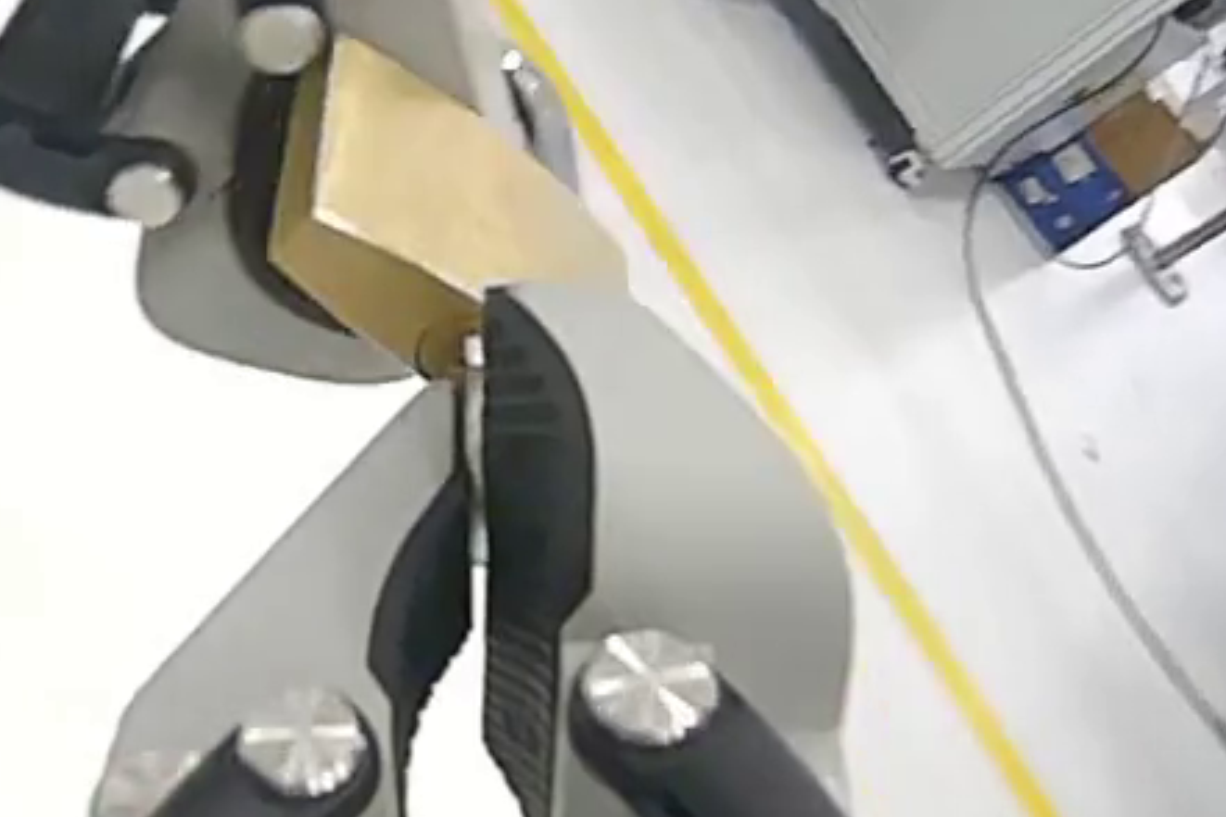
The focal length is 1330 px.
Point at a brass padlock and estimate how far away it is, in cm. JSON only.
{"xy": [421, 226], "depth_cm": 14.3}
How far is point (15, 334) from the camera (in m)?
0.369
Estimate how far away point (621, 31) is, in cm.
263.3
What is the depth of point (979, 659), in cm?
219.9
